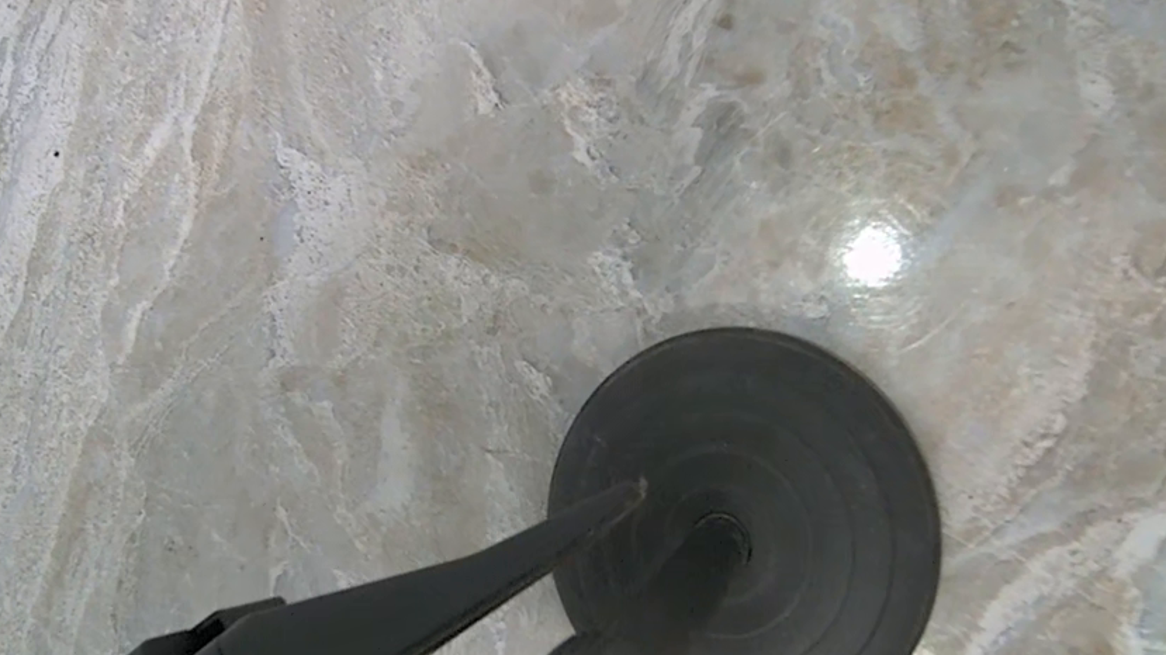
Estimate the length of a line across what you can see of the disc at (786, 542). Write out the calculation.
Physical size ≈ 11.3 cm
Edges: (579, 411), (923, 630)
Size in the image = √((923 − 579)² + (630 − 411)²) = 408 px
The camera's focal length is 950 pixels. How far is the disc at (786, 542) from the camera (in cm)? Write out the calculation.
Depth = focal length × physical size ÷ size in the image = 950 × 11.3 ÷ 408 = 26.3 cm
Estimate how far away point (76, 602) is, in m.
0.39
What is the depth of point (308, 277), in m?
0.35
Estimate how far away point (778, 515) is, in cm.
26.6
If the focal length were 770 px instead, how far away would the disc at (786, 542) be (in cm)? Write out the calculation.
Depth = focal length × physical size ÷ size in the image = 770 × 11.3 ÷ 408 = 21.3 cm
